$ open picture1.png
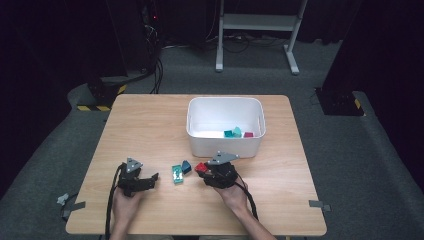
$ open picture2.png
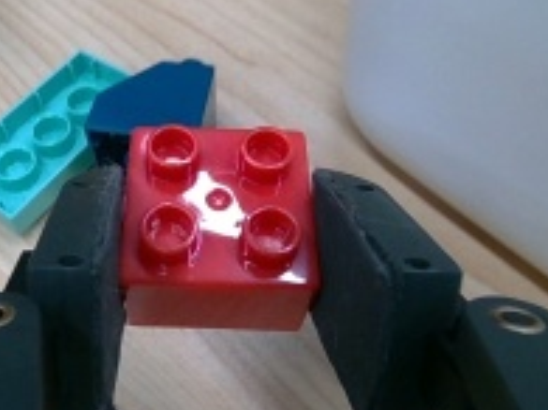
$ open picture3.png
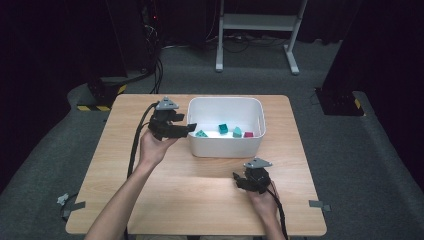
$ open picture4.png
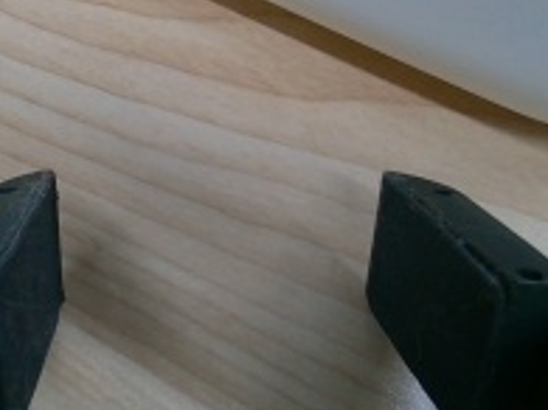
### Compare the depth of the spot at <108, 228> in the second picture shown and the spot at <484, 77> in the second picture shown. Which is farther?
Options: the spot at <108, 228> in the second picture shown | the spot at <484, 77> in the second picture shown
the spot at <484, 77> in the second picture shown

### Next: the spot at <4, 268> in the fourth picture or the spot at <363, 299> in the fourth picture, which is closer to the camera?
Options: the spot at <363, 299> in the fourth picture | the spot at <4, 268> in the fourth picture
the spot at <4, 268> in the fourth picture

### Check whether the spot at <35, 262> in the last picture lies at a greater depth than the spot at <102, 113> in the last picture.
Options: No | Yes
No

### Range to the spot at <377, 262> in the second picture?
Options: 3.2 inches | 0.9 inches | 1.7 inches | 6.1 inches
3.2 inches

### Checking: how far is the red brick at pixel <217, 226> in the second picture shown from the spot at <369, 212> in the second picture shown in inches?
1.0 inches

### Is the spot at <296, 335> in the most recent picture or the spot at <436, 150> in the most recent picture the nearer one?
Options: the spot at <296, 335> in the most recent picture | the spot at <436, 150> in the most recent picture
the spot at <296, 335> in the most recent picture

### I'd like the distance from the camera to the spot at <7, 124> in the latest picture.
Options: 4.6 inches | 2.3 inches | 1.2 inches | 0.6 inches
4.6 inches

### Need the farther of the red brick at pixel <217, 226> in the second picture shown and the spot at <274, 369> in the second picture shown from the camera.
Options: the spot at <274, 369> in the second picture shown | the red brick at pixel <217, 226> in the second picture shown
the spot at <274, 369> in the second picture shown

